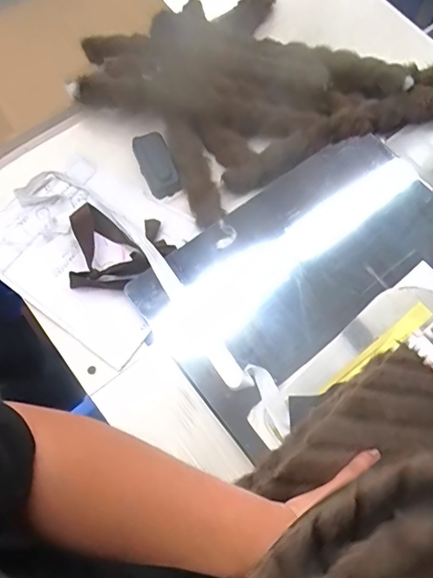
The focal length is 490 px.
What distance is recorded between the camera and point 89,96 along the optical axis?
74.2cm

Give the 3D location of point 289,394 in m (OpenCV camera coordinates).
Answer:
(0.094, 0.135, 0.627)

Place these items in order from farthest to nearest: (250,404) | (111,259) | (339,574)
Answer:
(111,259), (250,404), (339,574)

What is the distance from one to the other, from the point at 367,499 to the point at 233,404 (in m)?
0.303

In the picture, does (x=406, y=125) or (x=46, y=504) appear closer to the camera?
(x=46, y=504)

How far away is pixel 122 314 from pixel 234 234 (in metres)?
0.192

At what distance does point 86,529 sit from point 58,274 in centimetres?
40.2

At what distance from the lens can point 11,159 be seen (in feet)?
2.441

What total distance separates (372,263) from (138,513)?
46.6 centimetres

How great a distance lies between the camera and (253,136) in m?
0.743

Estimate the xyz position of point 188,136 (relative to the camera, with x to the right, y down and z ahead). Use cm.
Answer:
(-4.3, -23.5, 75.9)

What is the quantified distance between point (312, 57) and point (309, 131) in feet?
0.379

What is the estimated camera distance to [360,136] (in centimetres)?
75.2

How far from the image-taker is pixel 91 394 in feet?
2.120

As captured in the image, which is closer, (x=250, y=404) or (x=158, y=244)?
(x=250, y=404)

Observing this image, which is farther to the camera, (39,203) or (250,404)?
(39,203)

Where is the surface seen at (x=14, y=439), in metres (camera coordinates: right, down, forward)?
(-0.143, 0.106, 0.345)

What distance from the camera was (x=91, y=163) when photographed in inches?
30.58

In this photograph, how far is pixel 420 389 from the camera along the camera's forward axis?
499mm

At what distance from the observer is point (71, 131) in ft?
2.491

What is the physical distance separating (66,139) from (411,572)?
0.702 m

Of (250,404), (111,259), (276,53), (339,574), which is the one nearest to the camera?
(339,574)

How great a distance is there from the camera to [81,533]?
36.1cm
